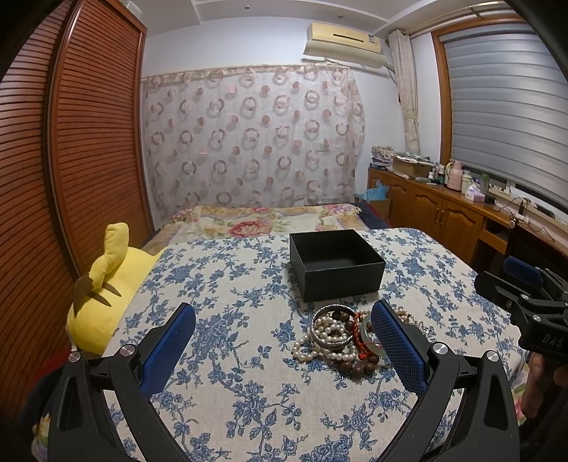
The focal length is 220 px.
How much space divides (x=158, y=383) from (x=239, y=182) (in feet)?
7.299

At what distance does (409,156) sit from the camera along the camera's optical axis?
5.392ft

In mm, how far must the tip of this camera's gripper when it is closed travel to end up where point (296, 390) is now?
133

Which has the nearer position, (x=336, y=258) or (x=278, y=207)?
(x=336, y=258)

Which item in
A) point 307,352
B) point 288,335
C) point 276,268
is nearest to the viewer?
point 307,352

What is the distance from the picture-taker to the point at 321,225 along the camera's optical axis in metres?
1.337

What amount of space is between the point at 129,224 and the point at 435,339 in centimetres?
130.3

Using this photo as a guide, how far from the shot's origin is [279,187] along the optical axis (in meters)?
2.240

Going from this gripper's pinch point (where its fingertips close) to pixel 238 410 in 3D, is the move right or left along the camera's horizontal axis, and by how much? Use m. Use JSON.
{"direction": "left", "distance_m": 0.045}

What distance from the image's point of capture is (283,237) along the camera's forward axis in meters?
0.519

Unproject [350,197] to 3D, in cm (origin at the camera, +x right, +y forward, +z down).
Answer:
(75.6, 235.8, -50.1)

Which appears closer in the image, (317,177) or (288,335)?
(288,335)

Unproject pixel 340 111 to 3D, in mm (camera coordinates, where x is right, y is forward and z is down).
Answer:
(593, 1939, -1372)

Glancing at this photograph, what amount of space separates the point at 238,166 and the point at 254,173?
173 millimetres

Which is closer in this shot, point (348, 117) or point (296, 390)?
point (296, 390)

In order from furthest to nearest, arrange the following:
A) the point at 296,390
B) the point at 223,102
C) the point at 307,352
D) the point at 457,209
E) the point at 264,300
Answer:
the point at 223,102 > the point at 457,209 > the point at 264,300 > the point at 307,352 > the point at 296,390

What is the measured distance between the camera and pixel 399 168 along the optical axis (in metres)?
1.753

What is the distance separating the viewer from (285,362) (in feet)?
0.731

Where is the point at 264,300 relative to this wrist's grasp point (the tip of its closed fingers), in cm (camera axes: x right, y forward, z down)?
(-2.8, 19.1, 5.3)

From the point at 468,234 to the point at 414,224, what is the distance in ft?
1.945

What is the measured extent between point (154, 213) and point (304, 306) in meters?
2.359

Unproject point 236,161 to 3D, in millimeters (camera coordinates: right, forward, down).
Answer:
(-471, 2048, -806)

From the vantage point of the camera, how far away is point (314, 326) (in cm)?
26.0

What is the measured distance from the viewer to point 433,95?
1411 mm

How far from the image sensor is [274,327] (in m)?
0.272

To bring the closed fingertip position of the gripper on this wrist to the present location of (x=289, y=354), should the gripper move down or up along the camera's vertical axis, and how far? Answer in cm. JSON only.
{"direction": "down", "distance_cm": 9.7}

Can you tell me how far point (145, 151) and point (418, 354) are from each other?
8.192 feet
